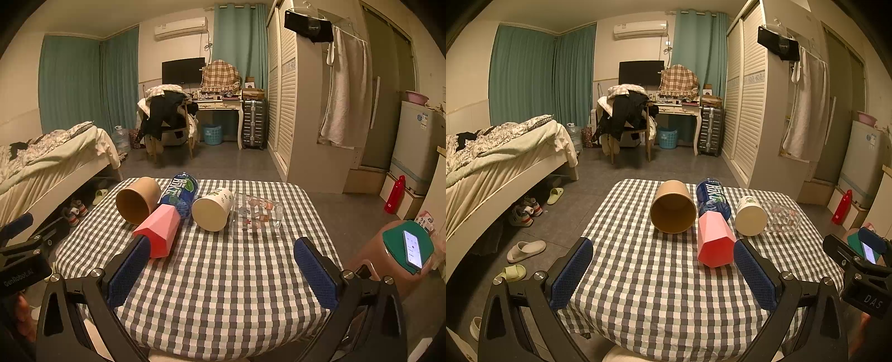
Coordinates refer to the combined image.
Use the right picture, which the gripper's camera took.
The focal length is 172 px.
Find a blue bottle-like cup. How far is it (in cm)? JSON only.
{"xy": [712, 198], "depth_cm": 33.1}
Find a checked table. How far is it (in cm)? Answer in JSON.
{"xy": [657, 281], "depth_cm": 23.3}
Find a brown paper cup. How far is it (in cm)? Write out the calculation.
Position in the image: (672, 210)
Edge pixels: (650, 216), (692, 199)
Apparent size = √((692 - 650)² + (216 - 199)²) = 45 px
Actual size ≈ 9.4 cm
Distance from the camera = focal length · actual size / apparent size = 172 · 9.4 / 45 = 35.9 cm
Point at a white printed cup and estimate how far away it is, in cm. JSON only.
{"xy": [750, 215], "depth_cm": 30.9}
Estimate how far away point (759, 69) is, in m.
1.09
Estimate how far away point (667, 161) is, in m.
2.15
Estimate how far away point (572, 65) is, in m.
2.30
